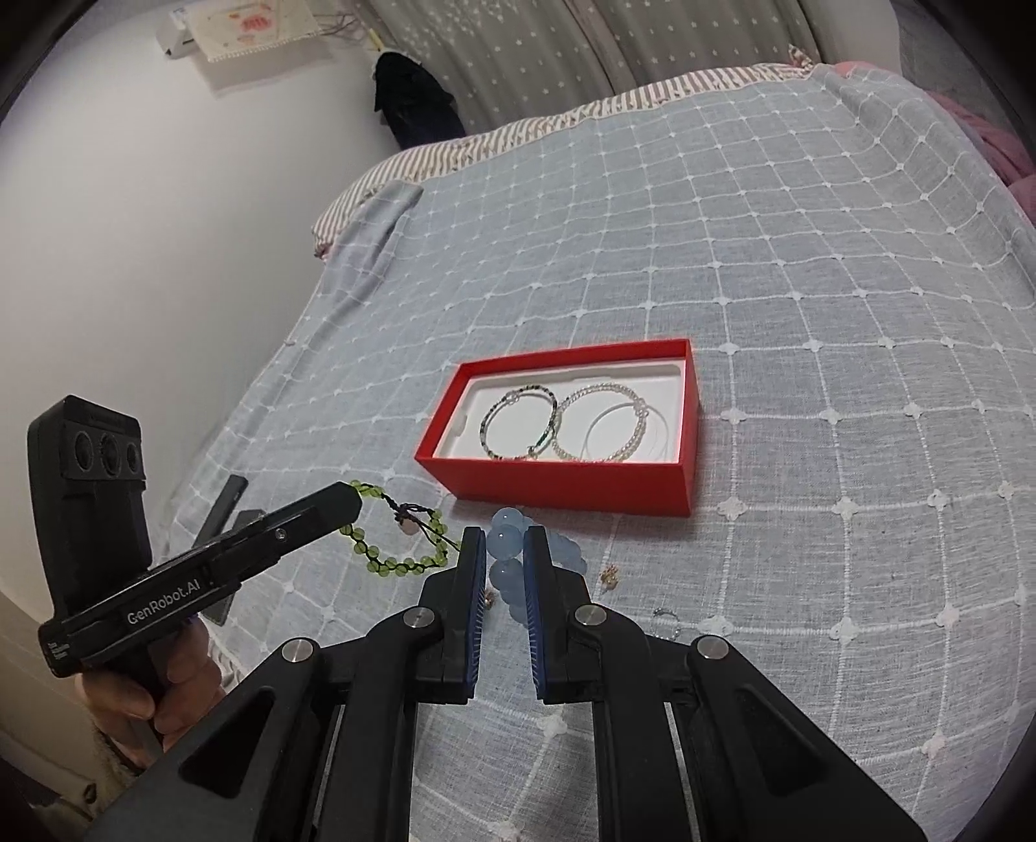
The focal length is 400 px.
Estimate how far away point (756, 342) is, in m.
0.266
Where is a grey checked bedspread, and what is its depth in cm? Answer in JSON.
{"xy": [810, 314], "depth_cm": 25.1}
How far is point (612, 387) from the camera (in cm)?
25.4
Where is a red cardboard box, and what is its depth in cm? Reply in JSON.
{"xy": [653, 484], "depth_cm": 19.8}
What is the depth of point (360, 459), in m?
0.404
